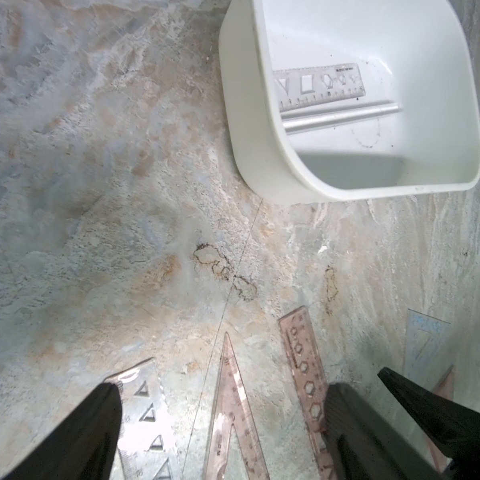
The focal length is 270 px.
the pale blue set square located at (423,323) offset from gripper (L/R)	8.5 inches to the right
